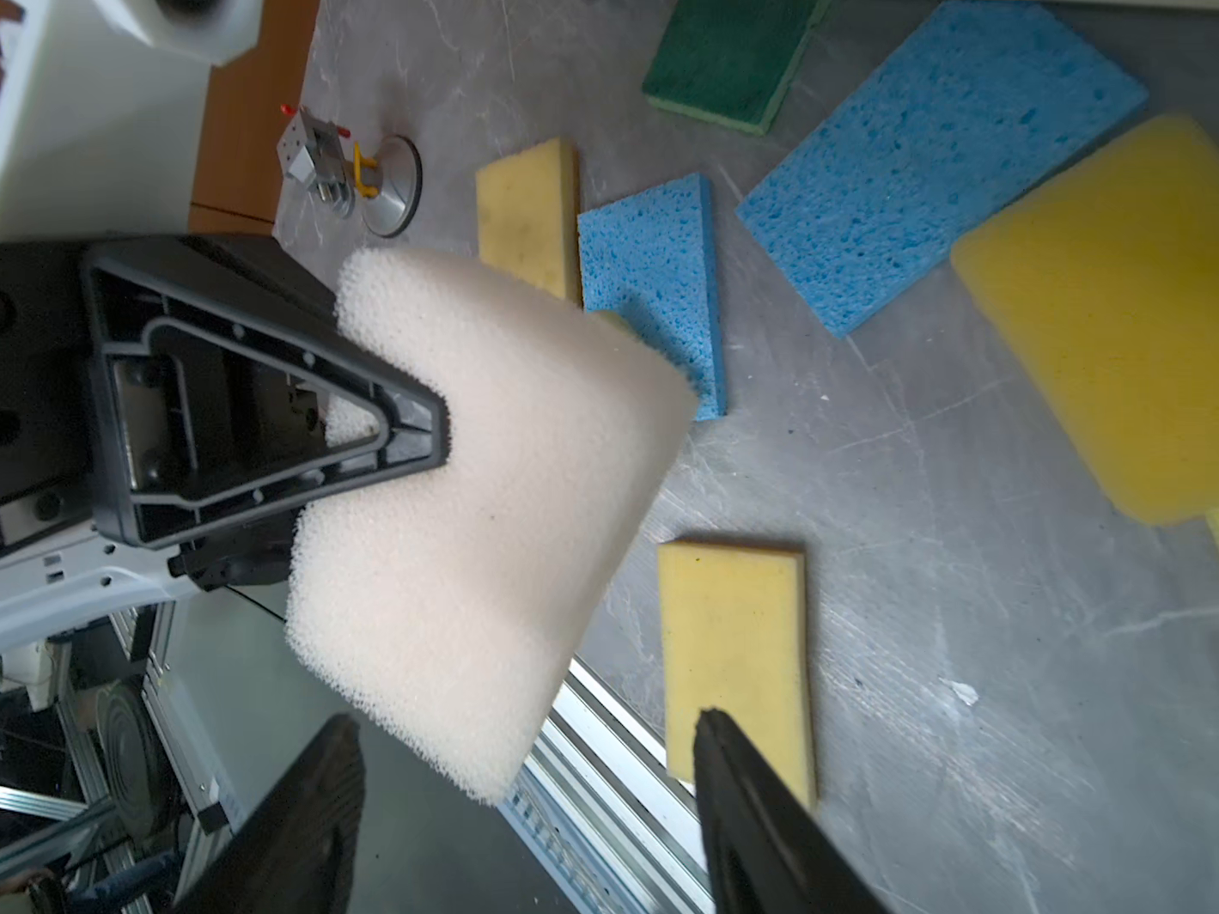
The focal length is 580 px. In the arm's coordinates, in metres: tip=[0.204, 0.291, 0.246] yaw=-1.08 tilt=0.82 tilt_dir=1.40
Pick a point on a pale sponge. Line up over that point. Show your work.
Pale sponge: pixel (456, 564)
Going straight down, the gripper lands at: (836, 522)
Offset right in the image ≈ -0.032 m
Offset up in the image ≈ 0.019 m (as if seen from straight overhead; perspective puts the point's pixel below the landing spot)
Image right, in the arm's axes = (cos(yaw), sin(yaw)) = (cos(-1.08), sin(-1.08)) = (0.471, -0.882)
Image up, in the arm's axes = (-sin(yaw), cos(yaw)) = (0.882, 0.471)
Move = offset right × image right + offset up × image up = -0.032 × (0.471, -0.882) + 0.019 × (0.882, 0.471) = (0.002, 0.037) m
New position = tip + move = (0.204, 0.291) + (0.002, 0.037) = (0.206, 0.328) m
Length of the move = √(0.002² + 0.037²) = 0.037 m
Lined up to begin with (within 0.02 m)? 0.037 ≥ 0.02, so no
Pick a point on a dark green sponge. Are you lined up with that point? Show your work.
Dark green sponge: pixel (737, 31)
Going straight down, the gripper lands at: (836, 522)
Offset right in the image ≈ -0.037 m
Offset up in the image ≈ 0.221 m
Image right, in the arm's axes = (cos(yaw), sin(yaw)) = (cos(-1.08), sin(-1.08)) = (0.471, -0.882)
Image up, in the arm's axes = (-sin(yaw), cos(yaw)) = (0.882, 0.471)
Move = offset right × image right + offset up × image up = -0.037 × (0.471, -0.882) + 0.221 × (0.882, 0.471) = (0.177, 0.137) m
New position = tip + move = (0.204, 0.291) + (0.177, 0.137) = (0.381, 0.428) m
Length of the move = √(0.177² + 0.137²) = 0.224 m
Lined up (within 0.02 m)? 0.224 ≥ 0.02, so no
